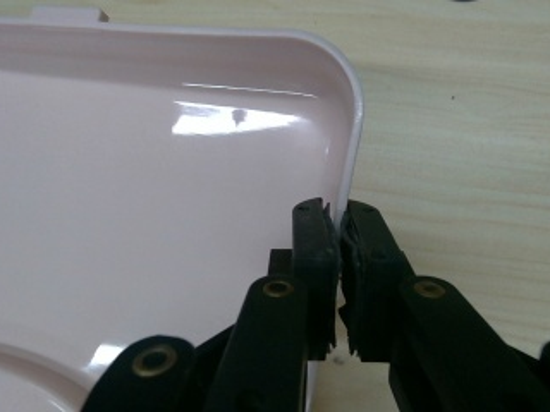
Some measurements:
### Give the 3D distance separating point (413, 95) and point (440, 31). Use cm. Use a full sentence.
As the crow flies, point (413, 95) to point (440, 31) is 4.2 cm.

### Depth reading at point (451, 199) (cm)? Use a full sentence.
Measured from the camera, point (451, 199) is 19.9 cm away.

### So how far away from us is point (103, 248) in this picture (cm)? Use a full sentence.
Along the camera's viewing axis, point (103, 248) is 19.0 cm out.

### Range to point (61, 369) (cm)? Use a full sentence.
From the viewpoint of this photo, point (61, 369) is 19.2 cm away.

